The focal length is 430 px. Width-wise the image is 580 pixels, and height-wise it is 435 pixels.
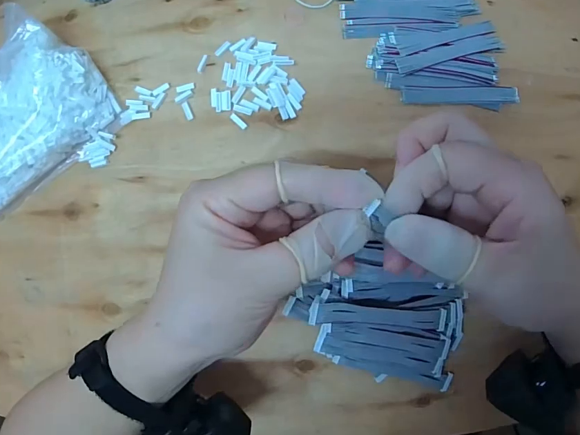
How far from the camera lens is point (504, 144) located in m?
0.263

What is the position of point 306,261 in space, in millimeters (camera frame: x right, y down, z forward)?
(7, 17, 166)

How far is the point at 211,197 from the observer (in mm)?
178

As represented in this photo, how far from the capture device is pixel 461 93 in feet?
0.870

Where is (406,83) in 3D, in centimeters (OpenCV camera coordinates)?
(8.1, -8.7, 26.8)

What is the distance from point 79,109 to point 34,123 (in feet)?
0.115

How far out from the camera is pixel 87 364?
197 mm

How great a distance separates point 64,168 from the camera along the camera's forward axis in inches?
11.28

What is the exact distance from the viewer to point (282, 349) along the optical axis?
283mm

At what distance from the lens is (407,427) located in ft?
0.909

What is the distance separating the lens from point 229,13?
0.285 m

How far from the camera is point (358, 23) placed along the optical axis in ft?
0.897

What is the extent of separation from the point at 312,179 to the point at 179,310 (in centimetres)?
8.0

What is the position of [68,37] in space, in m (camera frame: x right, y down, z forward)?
(-0.177, -0.151, 0.293)
